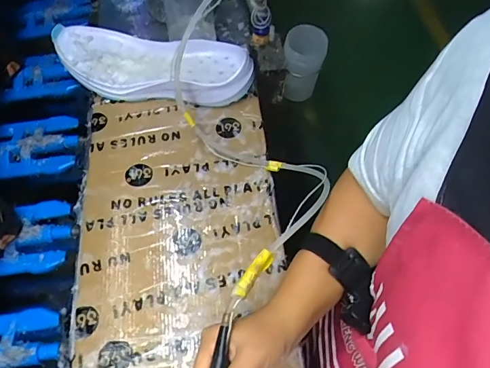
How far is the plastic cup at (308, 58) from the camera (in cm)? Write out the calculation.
Edges: (304, 24), (304, 100)
True span ≈ 14.4 cm
Span in the image = 100 − 24 = 76 px
Focal length ≈ 400 px
Distance from the camera = focal length × true span ÷ span in the image = 400 × 14.4 ÷ 76 = 75.8 cm
